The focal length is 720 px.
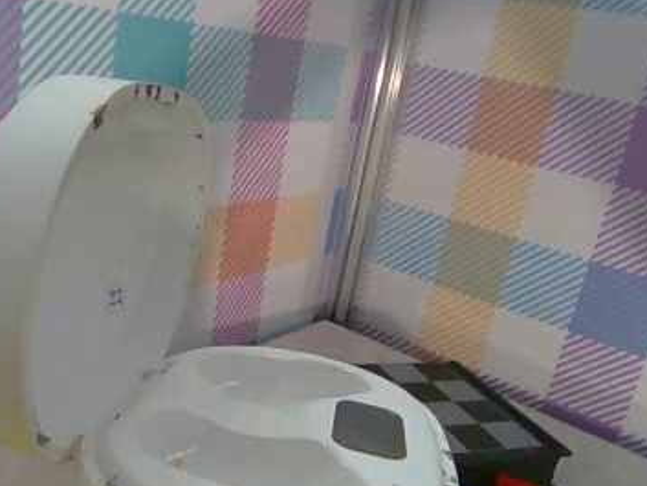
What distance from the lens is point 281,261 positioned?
0.882m

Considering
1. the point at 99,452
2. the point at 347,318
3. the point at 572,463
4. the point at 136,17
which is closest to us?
the point at 99,452

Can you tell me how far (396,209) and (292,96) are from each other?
240 millimetres

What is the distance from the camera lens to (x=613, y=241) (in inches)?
32.57

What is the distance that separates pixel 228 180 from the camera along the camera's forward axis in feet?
2.474

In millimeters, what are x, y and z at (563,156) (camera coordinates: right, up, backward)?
(271, 97, -846)

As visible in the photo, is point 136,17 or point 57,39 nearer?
point 57,39

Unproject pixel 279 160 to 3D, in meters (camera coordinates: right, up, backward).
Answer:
(-0.051, 0.093, -0.819)

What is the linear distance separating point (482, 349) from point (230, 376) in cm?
86.8

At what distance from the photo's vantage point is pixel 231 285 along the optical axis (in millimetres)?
808

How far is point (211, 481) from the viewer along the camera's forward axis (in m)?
0.065

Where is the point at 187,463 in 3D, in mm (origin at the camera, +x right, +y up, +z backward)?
(-13, -21, -68)

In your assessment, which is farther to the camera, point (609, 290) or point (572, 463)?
point (609, 290)

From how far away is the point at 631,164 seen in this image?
80.9 cm

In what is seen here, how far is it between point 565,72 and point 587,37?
4.2cm

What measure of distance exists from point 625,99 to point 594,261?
7.04 inches

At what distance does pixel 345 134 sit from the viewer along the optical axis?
0.926 m

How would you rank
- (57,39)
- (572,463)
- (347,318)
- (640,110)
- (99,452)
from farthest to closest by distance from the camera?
(347,318) > (640,110) > (572,463) > (57,39) > (99,452)

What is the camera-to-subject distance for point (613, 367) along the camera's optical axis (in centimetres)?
84.1

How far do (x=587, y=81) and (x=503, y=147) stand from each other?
0.116 meters

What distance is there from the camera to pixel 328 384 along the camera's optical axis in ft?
0.310

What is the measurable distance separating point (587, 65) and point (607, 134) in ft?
0.262

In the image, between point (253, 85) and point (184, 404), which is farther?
point (253, 85)
